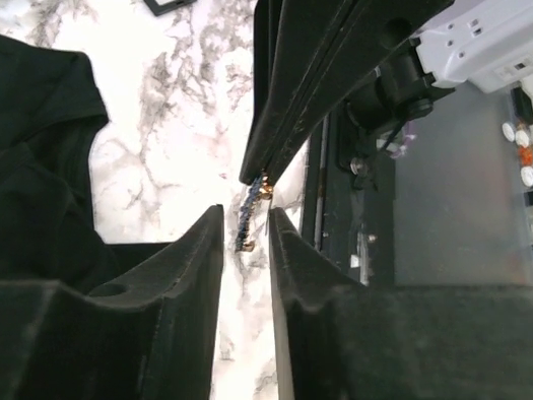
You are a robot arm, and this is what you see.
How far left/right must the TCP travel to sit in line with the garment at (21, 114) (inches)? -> left: 7.7
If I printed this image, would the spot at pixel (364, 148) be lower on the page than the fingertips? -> no
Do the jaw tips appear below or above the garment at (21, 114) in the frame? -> below
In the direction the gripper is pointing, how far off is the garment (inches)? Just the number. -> 6.5
